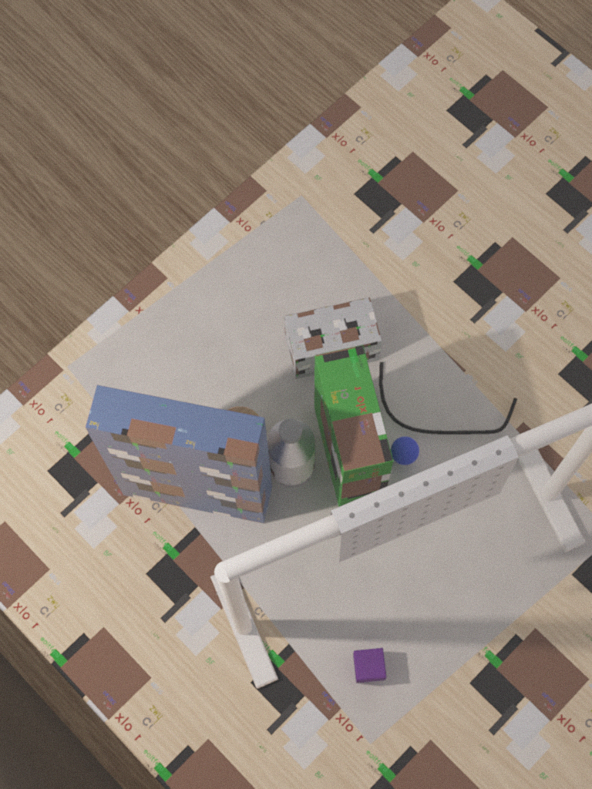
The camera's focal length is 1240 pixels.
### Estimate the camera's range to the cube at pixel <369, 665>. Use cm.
160 centimeters.

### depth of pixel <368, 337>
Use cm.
170 centimeters.

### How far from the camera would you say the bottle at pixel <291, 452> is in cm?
159 centimeters.

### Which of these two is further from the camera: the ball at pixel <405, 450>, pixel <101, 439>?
The ball at pixel <405, 450>.

